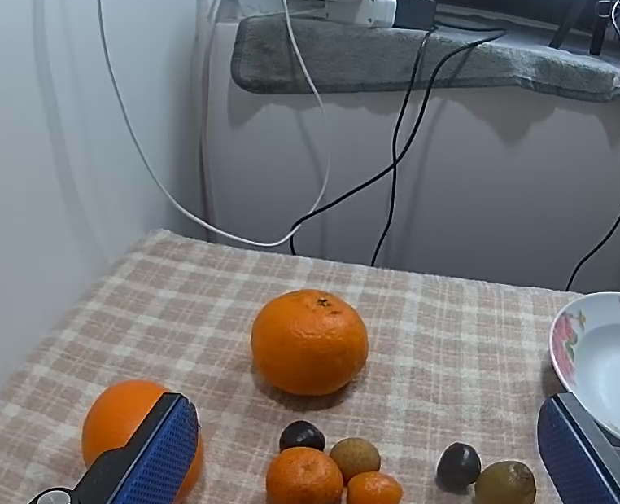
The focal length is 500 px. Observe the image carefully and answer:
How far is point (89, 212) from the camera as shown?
402 millimetres

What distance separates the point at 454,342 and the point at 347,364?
0.107 m

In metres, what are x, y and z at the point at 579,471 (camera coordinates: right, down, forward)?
(0.051, 0.043, 0.080)

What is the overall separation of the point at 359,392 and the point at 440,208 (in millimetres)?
321

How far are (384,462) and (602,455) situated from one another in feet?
0.692

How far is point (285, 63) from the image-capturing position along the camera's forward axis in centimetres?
52.4

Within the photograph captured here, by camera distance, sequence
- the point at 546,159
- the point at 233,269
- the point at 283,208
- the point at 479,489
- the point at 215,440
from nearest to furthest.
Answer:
1. the point at 479,489
2. the point at 215,440
3. the point at 233,269
4. the point at 546,159
5. the point at 283,208

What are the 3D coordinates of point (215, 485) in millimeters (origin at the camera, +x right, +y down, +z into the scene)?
(-55, 127, 251)

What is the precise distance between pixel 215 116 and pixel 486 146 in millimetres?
321

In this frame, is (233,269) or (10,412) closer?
(10,412)

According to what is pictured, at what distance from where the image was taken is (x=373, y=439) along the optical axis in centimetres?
28.5

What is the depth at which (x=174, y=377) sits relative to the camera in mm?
325

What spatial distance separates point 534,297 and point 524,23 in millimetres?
993

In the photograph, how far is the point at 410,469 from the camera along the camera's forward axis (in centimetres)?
26.5

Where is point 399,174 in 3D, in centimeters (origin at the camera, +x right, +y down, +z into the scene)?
(10.2, -9.0, 57.1)

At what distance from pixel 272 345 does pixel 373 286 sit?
0.146 meters

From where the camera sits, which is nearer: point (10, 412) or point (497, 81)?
point (10, 412)

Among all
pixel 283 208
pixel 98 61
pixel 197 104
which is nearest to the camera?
pixel 98 61

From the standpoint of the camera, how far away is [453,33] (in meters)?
0.505

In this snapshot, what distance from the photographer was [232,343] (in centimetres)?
35.8

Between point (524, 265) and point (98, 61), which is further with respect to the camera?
point (524, 265)

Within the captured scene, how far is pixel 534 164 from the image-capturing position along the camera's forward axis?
524mm

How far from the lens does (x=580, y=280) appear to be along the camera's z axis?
0.577 m
